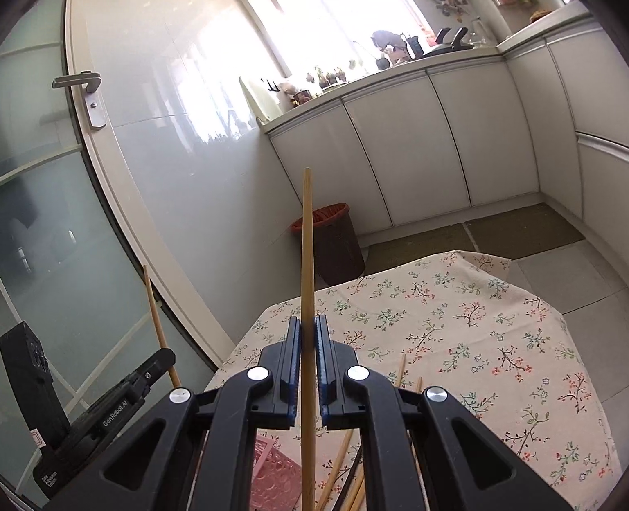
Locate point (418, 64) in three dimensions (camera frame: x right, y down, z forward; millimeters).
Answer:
(436, -794, 755)

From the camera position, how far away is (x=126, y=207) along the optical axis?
380 mm

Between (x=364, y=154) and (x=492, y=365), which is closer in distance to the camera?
(x=492, y=365)

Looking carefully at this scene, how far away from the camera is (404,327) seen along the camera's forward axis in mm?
370

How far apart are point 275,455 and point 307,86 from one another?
1.838 meters

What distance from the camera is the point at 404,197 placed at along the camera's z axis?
3.572 feet

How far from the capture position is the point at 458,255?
44.1 cm

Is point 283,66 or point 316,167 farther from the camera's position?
point 283,66

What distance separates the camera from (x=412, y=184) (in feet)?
3.428

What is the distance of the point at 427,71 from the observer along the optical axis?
763mm

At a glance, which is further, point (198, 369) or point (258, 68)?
point (258, 68)

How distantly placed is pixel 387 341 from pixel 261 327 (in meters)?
0.303

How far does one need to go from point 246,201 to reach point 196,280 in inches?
15.32

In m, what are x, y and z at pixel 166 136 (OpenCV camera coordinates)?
(-0.442, -0.365, 0.603)

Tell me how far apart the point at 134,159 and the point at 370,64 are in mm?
1521

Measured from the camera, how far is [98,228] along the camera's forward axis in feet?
1.092

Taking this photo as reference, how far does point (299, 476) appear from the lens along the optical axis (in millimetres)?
193

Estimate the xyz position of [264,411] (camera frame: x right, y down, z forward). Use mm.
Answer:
(-15, 46, 64)

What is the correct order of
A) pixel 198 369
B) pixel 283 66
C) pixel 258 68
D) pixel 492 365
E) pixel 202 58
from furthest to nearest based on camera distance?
pixel 283 66 → pixel 258 68 → pixel 202 58 → pixel 198 369 → pixel 492 365

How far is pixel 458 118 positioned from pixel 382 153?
15.44 inches

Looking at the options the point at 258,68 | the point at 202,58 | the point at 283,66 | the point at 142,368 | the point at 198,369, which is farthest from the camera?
the point at 283,66

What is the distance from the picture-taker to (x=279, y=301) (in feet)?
3.060

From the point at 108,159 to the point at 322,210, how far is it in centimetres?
95.0
